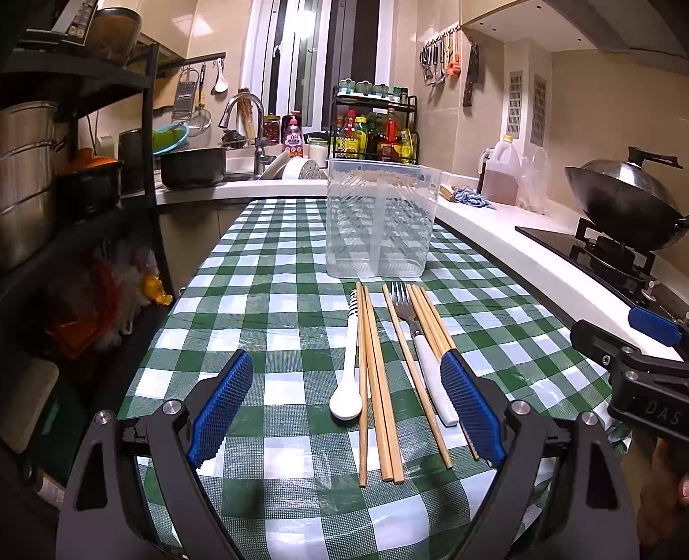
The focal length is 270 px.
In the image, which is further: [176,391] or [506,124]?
[506,124]

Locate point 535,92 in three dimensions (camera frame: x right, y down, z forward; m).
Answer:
(0.711, -0.700, 0.637)

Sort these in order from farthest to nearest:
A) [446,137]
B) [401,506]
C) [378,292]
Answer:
[446,137] → [378,292] → [401,506]

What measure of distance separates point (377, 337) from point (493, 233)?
1.081 ft

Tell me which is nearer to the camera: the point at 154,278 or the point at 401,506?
the point at 401,506

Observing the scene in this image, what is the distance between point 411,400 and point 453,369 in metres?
0.10

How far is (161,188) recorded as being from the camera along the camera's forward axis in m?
0.68

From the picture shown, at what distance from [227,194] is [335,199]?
543mm

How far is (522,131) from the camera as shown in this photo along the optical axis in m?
0.73

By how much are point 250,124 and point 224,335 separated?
1.25 meters

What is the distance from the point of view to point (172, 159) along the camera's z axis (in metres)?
0.58

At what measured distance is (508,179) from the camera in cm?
75.4

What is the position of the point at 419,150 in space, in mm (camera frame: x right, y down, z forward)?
(351, -608, 1134)

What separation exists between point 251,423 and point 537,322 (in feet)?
1.10

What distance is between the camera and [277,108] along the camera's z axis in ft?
3.85

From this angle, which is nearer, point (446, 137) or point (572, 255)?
point (572, 255)

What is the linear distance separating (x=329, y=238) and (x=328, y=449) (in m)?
0.25

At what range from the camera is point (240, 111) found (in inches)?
42.40

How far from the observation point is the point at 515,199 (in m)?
0.80

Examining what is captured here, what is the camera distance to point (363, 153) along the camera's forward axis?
3.751 feet

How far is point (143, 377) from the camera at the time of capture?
0.574 ft

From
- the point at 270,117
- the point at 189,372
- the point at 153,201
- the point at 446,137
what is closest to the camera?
the point at 189,372

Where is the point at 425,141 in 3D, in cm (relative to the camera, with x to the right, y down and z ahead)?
(36.1, -62.4, 107.1)
